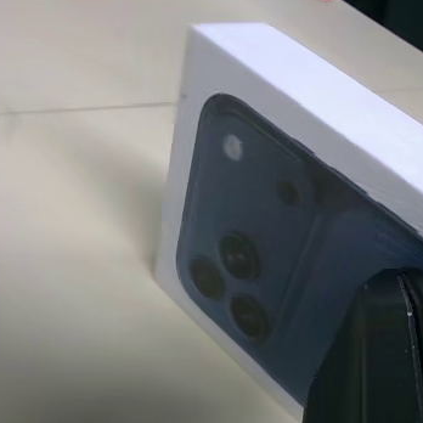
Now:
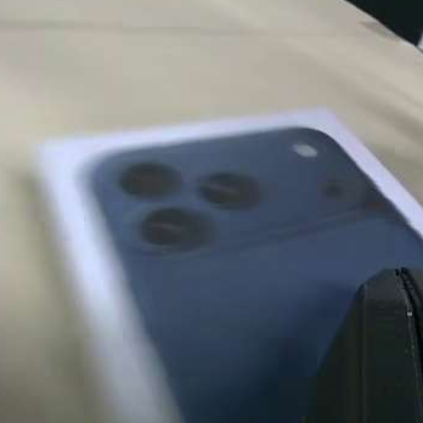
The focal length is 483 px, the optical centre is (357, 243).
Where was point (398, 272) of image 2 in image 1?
on the gripper
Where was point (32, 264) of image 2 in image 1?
hidden
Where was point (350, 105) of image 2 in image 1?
out of view
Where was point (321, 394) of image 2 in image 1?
on the gripper
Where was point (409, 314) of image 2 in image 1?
on the gripper
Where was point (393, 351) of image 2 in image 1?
on the gripper
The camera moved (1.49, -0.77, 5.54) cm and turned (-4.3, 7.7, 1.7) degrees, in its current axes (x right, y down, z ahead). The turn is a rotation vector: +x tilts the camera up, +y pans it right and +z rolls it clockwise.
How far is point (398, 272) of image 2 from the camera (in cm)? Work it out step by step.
Match in image 1: it moves with the camera, so can't triangulate
Estimated depth ≈ 8.9 cm
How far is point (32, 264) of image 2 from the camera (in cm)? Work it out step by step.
Match in image 1: hidden, so can't triangulate
Estimated depth ≈ 11.8 cm
